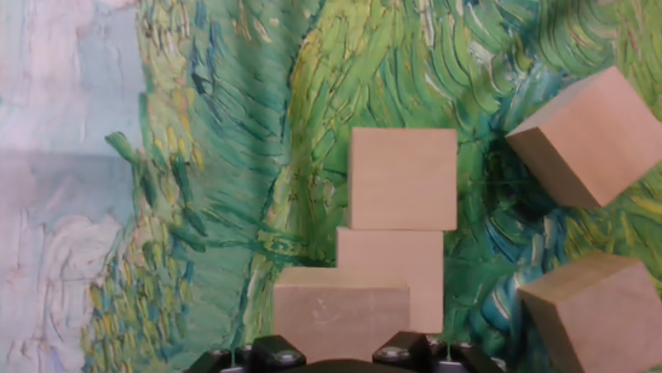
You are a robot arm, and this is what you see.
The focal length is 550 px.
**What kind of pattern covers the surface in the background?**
It has swirling, painterly brushstrokes in greens, yellows and blues, with pale areas on the left.

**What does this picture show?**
Several plain wooden blocks sit on a surface printed with a colourful painting, with dark gripper parts at the bottom edge.

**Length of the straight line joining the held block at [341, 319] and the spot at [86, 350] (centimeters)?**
21.4 centimetres

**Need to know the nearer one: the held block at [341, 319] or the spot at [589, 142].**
the held block at [341, 319]

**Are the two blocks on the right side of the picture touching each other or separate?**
Separate

